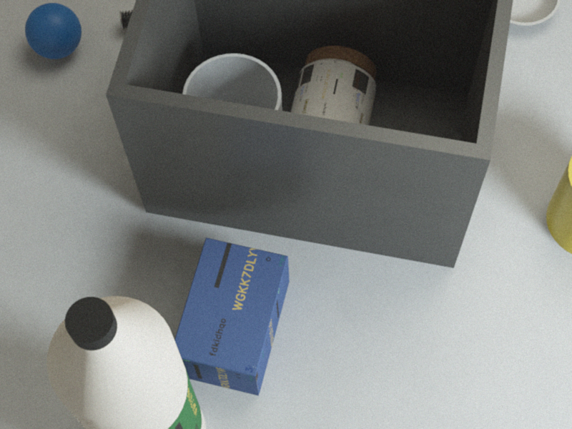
| the bottle near column 121, row 367 vs the box near column 232, row 315 closest | The bottle. |
| direct distance the bottle near column 121, row 367–the ball near column 53, row 31 | 48.3 centimeters. |
| viewer distance to the ball near column 53, row 31 | 104.6 centimeters. |
| distance camera to the point at column 427, row 109 | 105.5 centimeters. |
| depth reading for the point at column 164, row 81 | 94.9 centimeters. |
